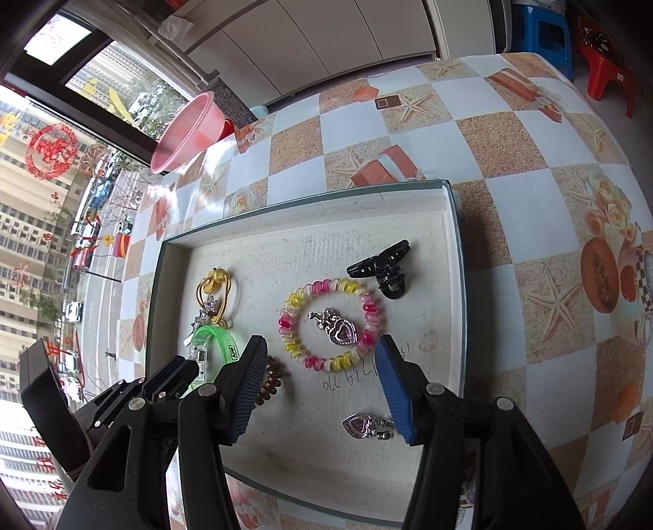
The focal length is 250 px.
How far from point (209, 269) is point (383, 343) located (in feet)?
0.666

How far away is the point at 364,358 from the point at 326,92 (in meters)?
0.298

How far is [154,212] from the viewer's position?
34.9cm

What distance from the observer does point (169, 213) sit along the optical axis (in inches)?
12.73

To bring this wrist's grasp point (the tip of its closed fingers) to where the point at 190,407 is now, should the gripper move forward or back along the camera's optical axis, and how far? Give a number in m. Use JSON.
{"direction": "back", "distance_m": 0.064}

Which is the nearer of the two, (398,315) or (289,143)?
(398,315)

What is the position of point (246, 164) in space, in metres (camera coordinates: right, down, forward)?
(-0.087, -0.136, 0.268)

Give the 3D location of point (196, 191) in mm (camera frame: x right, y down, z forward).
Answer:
(-174, -123, 308)

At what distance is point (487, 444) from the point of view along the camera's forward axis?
0.175 feet

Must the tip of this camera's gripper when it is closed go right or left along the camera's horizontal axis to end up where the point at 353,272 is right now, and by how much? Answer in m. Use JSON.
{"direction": "right", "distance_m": 0.020}

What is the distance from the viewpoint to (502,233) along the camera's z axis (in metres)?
0.134

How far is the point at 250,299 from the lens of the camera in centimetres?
20.8

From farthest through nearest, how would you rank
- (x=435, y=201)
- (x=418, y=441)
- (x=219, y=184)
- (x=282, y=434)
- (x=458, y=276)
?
(x=219, y=184), (x=282, y=434), (x=435, y=201), (x=458, y=276), (x=418, y=441)

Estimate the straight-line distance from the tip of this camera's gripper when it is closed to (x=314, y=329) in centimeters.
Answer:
4.6

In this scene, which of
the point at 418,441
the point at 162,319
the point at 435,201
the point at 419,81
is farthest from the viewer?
the point at 162,319

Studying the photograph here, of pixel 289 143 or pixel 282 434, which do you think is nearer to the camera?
pixel 282 434

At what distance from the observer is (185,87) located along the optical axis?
888mm

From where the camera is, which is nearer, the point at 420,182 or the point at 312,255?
the point at 420,182

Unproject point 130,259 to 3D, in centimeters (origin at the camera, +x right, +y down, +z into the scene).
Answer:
(-33.0, -3.3, 34.7)

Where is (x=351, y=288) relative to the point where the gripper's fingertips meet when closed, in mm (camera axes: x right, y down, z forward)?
(19, -30, 35)

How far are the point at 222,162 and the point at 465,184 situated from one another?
0.293 m

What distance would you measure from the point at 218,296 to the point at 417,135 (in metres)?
0.234

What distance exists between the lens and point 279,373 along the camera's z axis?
178 millimetres

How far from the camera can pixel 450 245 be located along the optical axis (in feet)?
0.468

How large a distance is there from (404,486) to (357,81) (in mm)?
393

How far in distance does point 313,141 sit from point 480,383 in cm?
25.2

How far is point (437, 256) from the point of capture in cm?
15.0
